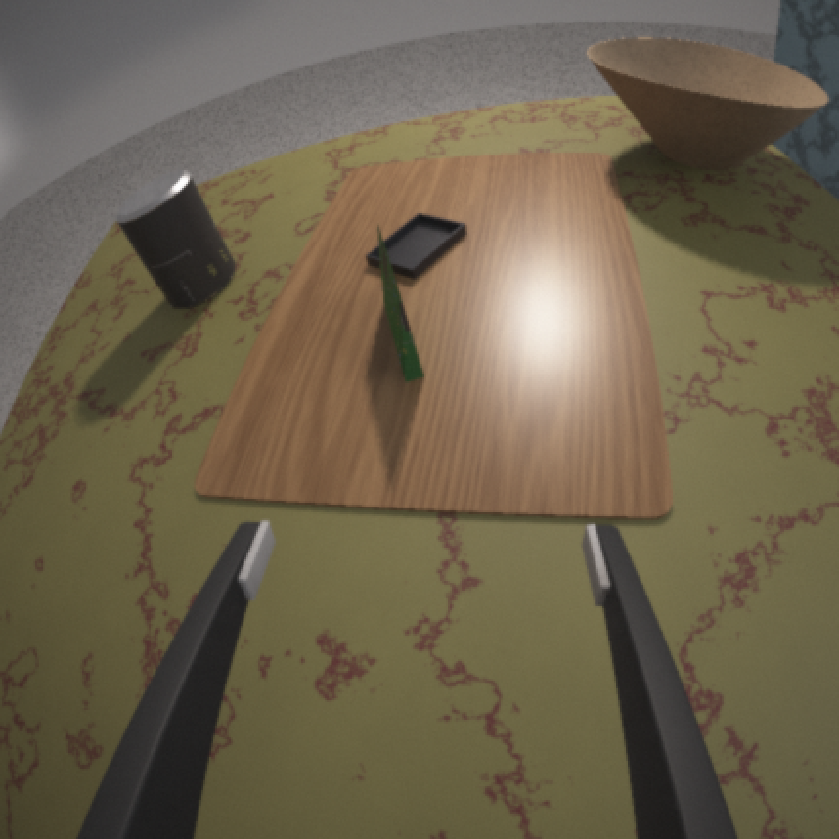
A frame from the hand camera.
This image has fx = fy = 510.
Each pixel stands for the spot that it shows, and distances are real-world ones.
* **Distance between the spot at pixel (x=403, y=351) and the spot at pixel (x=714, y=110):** 32.9 cm
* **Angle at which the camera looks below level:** 51°
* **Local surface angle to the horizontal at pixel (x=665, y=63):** 55°
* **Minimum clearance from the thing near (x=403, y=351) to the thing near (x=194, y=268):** 16.9 cm
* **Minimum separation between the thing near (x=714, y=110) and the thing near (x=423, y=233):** 19.8 cm
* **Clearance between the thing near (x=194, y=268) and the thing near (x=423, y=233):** 13.7 cm
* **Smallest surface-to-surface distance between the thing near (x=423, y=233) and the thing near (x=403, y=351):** 2.2 cm
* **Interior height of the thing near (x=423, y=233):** 0.8 cm
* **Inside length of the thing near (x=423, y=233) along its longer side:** 6.5 cm
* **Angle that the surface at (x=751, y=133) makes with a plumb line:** 36°
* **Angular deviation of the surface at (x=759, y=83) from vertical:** 35°
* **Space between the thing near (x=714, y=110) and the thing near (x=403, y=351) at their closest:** 25.9 cm
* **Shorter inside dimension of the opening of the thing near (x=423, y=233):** 4.6 cm
